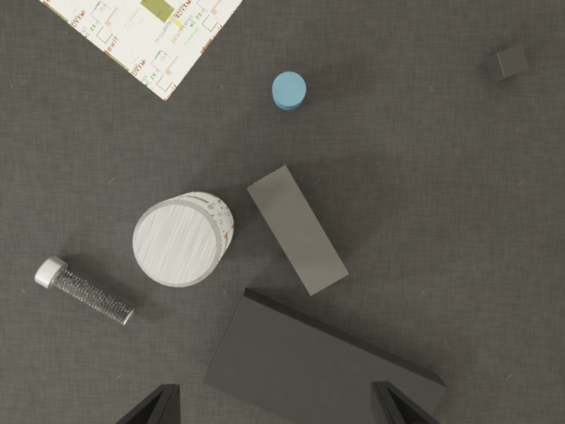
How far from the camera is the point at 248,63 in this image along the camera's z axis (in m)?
0.46

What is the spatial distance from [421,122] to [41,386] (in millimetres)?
504

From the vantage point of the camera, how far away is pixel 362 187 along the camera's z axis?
0.47 m

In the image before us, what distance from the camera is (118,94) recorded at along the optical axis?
461 millimetres

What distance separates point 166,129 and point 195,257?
16.5 cm

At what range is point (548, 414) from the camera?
503mm

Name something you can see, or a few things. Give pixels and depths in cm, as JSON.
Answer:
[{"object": "block", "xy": [297, 230], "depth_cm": 43.2}, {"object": "cylinder", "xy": [289, 90], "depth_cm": 42.8}, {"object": "can", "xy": [183, 238], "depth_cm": 36.7}, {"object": "bolt", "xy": [81, 289], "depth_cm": 46.1}]

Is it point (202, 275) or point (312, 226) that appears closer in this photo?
point (202, 275)

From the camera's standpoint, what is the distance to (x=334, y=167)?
471 mm

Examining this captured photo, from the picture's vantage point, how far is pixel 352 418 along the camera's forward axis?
1.537 feet

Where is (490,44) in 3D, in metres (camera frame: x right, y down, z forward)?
(0.214, -0.172, 0.459)

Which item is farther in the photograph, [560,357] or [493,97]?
[560,357]

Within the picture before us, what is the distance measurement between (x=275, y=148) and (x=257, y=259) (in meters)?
0.12

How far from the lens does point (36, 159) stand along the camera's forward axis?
46.8 centimetres

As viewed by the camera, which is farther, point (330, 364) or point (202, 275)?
point (330, 364)

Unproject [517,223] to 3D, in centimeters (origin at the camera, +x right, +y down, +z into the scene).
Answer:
(25.2, 1.2, 47.9)

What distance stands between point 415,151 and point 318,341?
0.731 feet

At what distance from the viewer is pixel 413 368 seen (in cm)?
47.6
